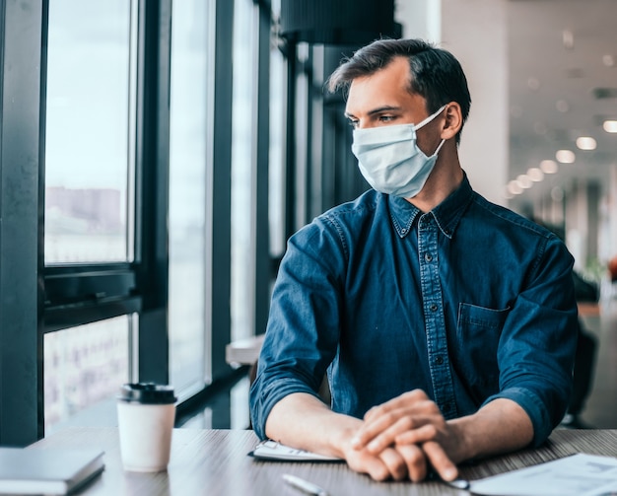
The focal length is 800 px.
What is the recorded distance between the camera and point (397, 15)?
263 inches

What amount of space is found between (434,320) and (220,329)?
219 centimetres

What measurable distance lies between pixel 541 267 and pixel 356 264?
36 cm

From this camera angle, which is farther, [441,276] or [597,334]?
[597,334]

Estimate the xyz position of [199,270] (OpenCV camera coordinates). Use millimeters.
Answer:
(-465, 97, 3404)

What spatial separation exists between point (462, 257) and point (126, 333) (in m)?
1.38

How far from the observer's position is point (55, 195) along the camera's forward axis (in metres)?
2.01

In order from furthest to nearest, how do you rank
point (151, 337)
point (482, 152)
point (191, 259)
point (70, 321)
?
point (482, 152) → point (191, 259) → point (151, 337) → point (70, 321)

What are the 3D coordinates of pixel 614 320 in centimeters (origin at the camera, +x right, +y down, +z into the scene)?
(433, 103, 1129)

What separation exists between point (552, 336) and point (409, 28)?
19.3 feet

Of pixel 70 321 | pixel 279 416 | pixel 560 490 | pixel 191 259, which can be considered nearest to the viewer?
pixel 560 490

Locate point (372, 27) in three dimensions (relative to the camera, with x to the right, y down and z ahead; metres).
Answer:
(0.22, -0.75, 2.71)

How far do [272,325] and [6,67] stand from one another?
29.3 inches

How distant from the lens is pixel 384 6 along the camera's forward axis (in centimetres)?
274

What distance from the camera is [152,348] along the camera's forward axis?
2.69 metres

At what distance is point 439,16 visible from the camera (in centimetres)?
515

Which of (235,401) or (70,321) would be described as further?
(235,401)

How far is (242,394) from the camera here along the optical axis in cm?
362

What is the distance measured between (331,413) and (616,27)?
6753mm

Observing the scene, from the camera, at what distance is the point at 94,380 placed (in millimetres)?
2277

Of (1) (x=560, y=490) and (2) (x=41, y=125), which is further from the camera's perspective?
(2) (x=41, y=125)

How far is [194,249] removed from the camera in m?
3.32

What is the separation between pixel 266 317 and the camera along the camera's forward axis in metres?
4.66
